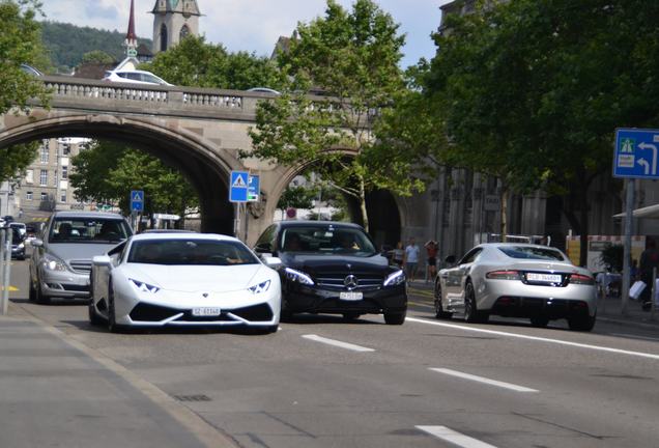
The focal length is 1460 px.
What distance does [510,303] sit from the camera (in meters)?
21.7

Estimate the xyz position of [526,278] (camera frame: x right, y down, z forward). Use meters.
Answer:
(2.93, 0.81, 21.70)

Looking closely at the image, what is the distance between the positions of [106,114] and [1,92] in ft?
42.1

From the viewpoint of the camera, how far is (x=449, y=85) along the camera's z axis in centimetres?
3862

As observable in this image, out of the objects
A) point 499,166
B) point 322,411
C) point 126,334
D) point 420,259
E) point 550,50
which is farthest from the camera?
point 420,259

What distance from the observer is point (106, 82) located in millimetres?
57594

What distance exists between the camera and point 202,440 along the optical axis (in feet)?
26.4

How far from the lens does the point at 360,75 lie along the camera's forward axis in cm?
5531

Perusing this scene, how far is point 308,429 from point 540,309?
1324 cm

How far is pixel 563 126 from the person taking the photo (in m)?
32.7

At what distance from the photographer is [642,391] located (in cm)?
1188

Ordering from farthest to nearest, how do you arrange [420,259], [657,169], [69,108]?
[420,259] > [69,108] > [657,169]

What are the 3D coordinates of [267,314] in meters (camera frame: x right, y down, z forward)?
(-0.71, 1.04, 16.81)

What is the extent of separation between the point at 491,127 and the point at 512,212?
77.6ft

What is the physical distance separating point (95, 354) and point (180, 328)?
383 cm

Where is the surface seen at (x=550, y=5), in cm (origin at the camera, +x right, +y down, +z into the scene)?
(505, -498, 3338)

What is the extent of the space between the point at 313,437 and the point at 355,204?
64709 millimetres

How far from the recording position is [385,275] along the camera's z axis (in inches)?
794

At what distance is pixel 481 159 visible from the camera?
42.6 metres

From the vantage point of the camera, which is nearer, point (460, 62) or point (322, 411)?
point (322, 411)

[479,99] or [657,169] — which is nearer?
[657,169]

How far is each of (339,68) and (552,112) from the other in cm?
2379

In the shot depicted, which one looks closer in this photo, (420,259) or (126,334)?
(126,334)
